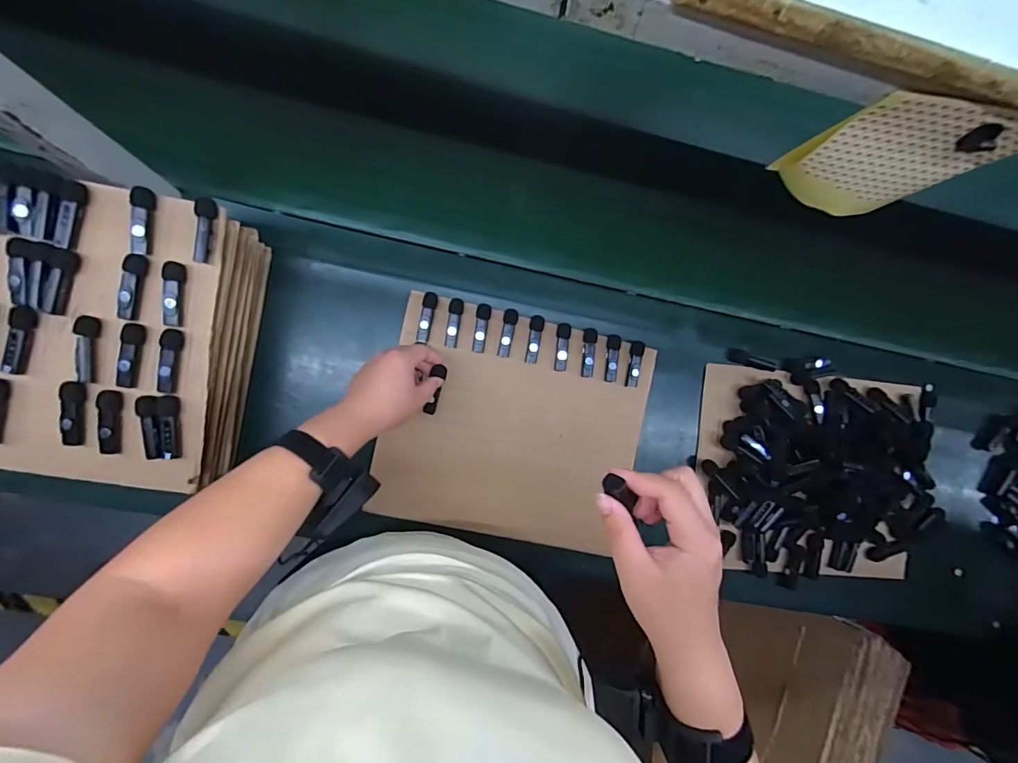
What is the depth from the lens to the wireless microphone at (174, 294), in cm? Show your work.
Edge pixels: (174, 261), (174, 327)
True size across the view ~ 6.6 cm
Size in pixels = 327 - 261 = 66 px
Focal length ~ 460 px
Depth = focal length * true size / size in pixels = 460 * 6.6 / 66 = 46.0 cm
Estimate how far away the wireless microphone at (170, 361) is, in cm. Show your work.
Edge pixels: (173, 329), (163, 393)
True size across the view ~ 6.6 cm
Size in pixels = sqrt((173 - 163)**2 + (393 - 329)**2) = 65 px
Depth = focal length * true size / size in pixels = 460 * 6.6 / 65 = 46.7 cm
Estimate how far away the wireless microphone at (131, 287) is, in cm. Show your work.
Edge pixels: (138, 254), (125, 320)
True size across the view ~ 6.7 cm
Size in pixels = sqrt((138 - 125)**2 + (320 - 254)**2) = 67 px
Depth = focal length * true size / size in pixels = 460 * 6.7 / 67 = 46.0 cm
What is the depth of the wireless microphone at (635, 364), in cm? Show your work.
Edge pixels: (638, 341), (631, 387)
True size across the view ~ 6.6 cm
Size in pixels = sqrt((638 - 631)**2 + (387 - 341)**2) = 47 px
Depth = focal length * true size / size in pixels = 460 * 6.6 / 47 = 64.6 cm
